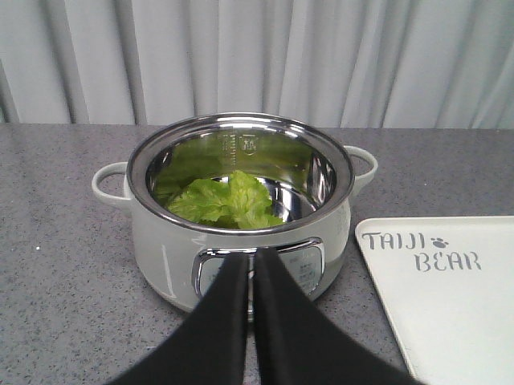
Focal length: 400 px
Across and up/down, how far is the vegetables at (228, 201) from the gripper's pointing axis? Move 0.7in to the left and 5.2in down.
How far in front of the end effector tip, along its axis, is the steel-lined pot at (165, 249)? Close to 8.2in.
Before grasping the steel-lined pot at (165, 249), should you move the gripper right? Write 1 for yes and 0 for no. 0
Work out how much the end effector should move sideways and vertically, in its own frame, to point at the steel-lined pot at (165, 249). Shift 2.8in to the left and 4.8in down.
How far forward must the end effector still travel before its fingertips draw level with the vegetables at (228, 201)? 13.0in or so.
